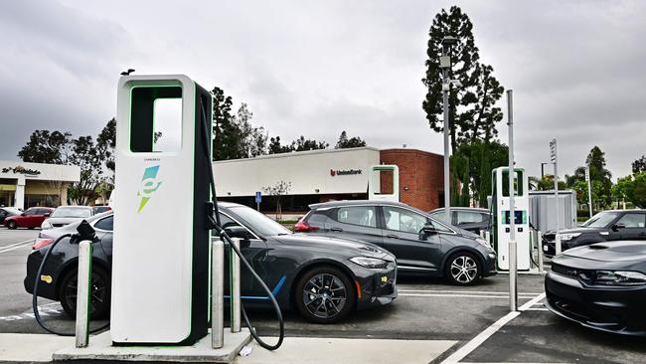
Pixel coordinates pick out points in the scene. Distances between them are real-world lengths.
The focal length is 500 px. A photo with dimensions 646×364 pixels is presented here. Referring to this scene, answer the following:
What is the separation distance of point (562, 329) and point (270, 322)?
3513 millimetres

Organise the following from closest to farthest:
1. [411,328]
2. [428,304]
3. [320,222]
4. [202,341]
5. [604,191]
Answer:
[202,341] < [411,328] < [428,304] < [320,222] < [604,191]

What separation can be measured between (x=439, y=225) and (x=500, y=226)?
2657 mm

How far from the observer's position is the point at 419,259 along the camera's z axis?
945cm

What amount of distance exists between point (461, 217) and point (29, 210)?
31.2 m

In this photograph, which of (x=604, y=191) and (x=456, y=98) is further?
(x=604, y=191)

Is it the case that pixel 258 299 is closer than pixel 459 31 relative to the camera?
Yes

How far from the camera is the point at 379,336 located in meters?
5.59

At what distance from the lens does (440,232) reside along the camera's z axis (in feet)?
31.4

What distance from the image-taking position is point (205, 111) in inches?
201

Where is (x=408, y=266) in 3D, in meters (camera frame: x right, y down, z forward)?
(1.62, 1.58, 9.43)

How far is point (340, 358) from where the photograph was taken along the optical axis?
471 centimetres

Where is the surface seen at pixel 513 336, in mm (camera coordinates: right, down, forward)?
(2139, 1737, 5629)

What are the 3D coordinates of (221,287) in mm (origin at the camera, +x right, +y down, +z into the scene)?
(-940, 976, 4621)

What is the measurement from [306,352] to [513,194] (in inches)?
231

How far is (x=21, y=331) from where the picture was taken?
19.3ft

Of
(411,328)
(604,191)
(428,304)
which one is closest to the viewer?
(411,328)

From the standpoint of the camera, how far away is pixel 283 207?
1646 inches

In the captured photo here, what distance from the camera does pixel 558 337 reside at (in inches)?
221

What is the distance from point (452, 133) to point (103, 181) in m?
55.2

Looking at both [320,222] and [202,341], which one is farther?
[320,222]

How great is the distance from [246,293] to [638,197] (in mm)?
59337

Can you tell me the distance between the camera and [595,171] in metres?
62.8
